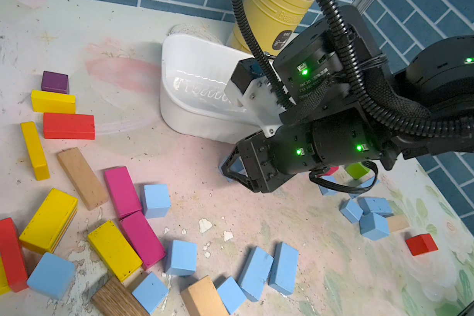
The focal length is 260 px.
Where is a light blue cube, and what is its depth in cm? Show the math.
Position in the image: (51, 277)
Opposite edges: (36, 266), (69, 286)
Apparent size = √((69 − 36)² + (286 − 266)²) = 39 px
Physical size ≈ 3.4 cm
Distance from the camera = focal length × physical size / apparent size = 260 × 3.4 / 39 = 22.7 cm
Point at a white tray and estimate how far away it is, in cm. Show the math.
Position in the image: (198, 63)
Opposite edges: (208, 139), (212, 42)
Apparent size = √((212 − 208)² + (139 − 42)²) = 97 px
Physical size ≈ 16.0 cm
Distance from the camera = focal length × physical size / apparent size = 260 × 16.0 / 97 = 42.9 cm
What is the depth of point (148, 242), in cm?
29.7
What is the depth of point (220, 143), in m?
0.426
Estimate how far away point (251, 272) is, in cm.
32.7
